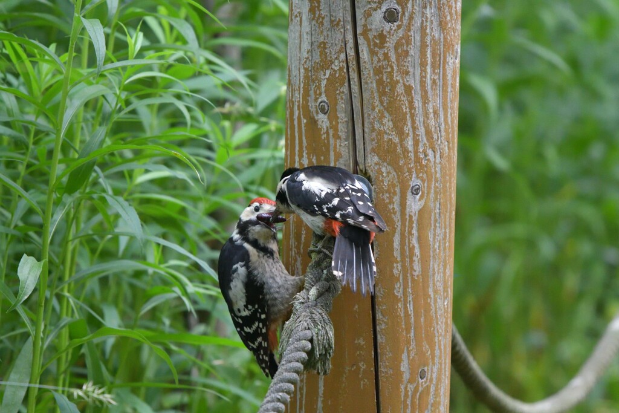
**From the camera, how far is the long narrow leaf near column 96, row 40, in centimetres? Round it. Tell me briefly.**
103cm from the camera.

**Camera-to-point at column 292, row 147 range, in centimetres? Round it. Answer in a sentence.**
The camera is 117cm from the point at column 292, row 147.

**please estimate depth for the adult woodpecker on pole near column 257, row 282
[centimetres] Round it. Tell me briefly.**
Somewhere near 129cm.

